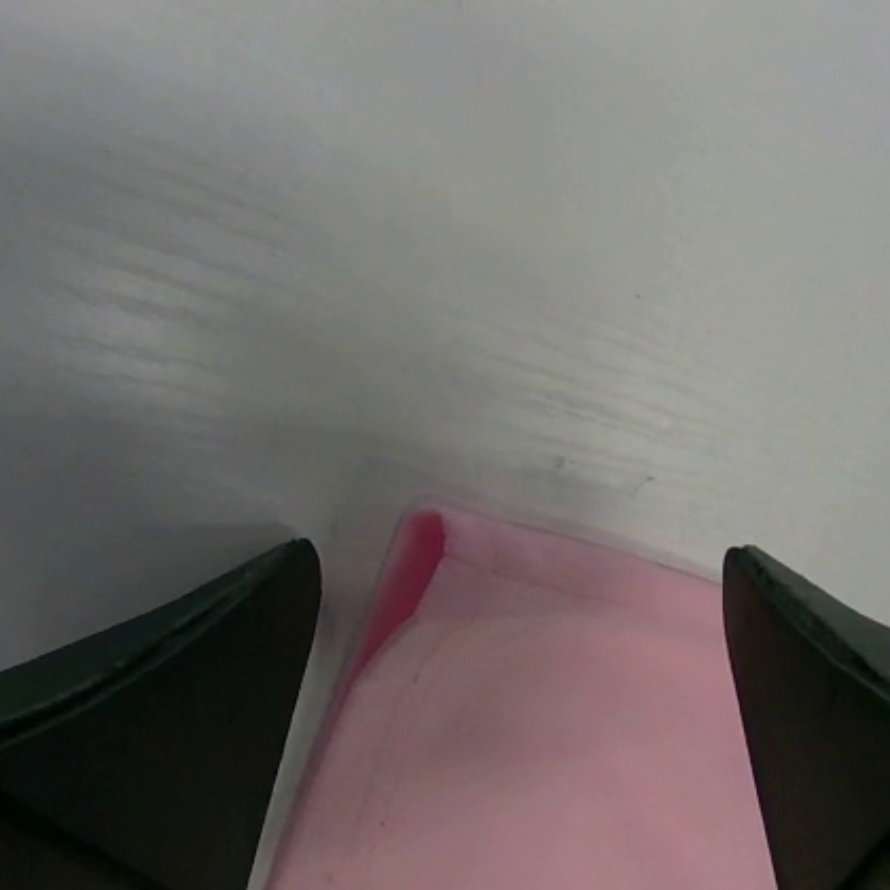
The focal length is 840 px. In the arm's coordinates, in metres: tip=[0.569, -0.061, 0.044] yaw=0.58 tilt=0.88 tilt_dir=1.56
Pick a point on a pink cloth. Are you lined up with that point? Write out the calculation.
Pink cloth: pixel (526, 787)
Going straight down, the gripper lands at: (462, 529)
Error right in the image: about 0.017 m
Error up in the image: about -0.064 m
Image right, in the arm's axes = (cos(yaw), sin(yaw)) = (cos(0.58), sin(0.58)) = (0.836, 0.548)
Image up, in the arm's axes = (-sin(yaw), cos(yaw)) = (-0.548, 0.836)
Move = error right * image right + error up * image up = 0.017 * (0.836, 0.548) + (-0.064) * (-0.548, 0.836) = (0.049, -0.044) m
New position = tip + move = (0.569, -0.061) + (0.049, -0.044) = (0.618, -0.105) m
Length of the move = sqrt(0.049^2 + (-0.044)^2) = 0.066 m
Lined up (within 0.02 m)? 0.066 >= 0.02, so no
